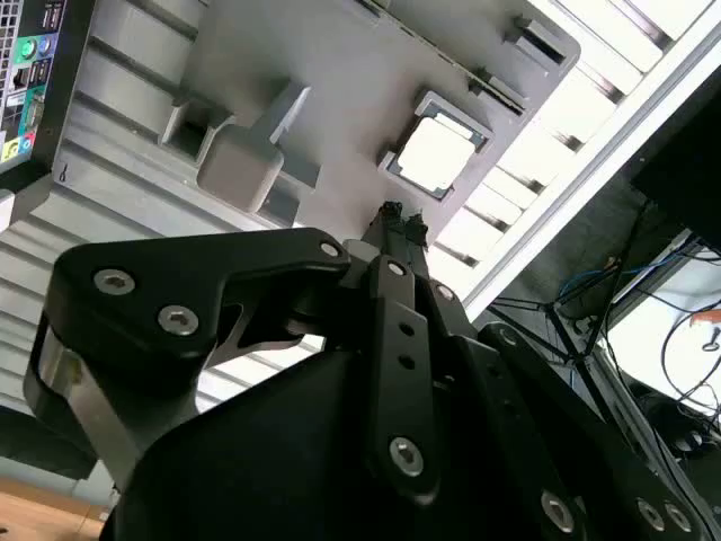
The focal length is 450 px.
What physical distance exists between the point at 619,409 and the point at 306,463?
4.096ft

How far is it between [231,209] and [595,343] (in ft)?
3.421

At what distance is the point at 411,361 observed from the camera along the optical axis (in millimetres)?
86

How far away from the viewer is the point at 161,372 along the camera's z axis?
0.070 metres

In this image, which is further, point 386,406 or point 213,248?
point 213,248

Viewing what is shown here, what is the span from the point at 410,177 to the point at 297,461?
0.903ft

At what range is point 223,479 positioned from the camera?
5.6cm

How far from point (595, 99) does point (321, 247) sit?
28.0cm

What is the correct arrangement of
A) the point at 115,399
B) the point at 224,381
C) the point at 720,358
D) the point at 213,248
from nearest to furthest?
the point at 115,399 → the point at 213,248 → the point at 224,381 → the point at 720,358

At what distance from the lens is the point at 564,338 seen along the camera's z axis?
1.203 metres

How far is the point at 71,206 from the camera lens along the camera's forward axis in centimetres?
35.8

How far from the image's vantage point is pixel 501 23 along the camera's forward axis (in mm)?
277

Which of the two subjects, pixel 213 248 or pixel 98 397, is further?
pixel 213 248

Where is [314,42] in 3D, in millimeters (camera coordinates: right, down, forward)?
(-28, -145, 286)

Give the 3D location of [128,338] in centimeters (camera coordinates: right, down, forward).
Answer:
(-3.5, 1.1, 6.8)

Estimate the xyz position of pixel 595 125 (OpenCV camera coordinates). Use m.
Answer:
(0.169, -0.102, 0.316)

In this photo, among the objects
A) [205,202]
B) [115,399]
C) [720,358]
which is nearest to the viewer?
[115,399]

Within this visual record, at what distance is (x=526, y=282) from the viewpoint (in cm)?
142.0

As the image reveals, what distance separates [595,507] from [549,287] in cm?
146.3

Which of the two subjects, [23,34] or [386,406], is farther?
[23,34]

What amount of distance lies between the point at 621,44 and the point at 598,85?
26 millimetres

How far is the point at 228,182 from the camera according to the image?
18.9 cm

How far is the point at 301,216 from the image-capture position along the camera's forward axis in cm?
35.3
